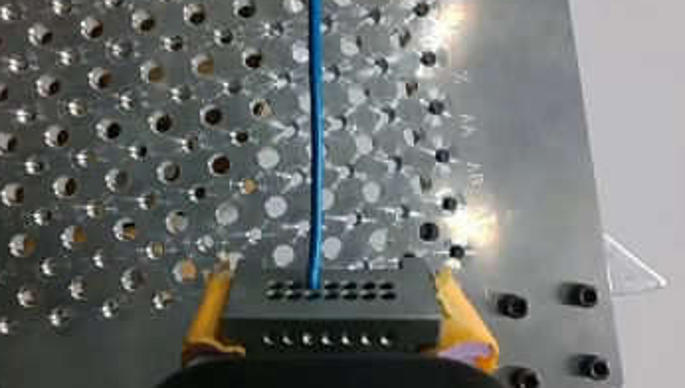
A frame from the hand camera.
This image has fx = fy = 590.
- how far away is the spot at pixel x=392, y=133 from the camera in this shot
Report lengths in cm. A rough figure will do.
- 24 cm
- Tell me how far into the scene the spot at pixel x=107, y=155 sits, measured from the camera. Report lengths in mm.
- 233 mm
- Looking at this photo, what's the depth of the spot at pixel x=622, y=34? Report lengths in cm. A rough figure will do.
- 28 cm
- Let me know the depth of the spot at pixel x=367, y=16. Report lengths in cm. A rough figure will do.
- 25 cm
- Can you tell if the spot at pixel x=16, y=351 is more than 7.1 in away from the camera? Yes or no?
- yes
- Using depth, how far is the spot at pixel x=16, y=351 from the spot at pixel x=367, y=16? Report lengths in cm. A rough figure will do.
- 19 cm
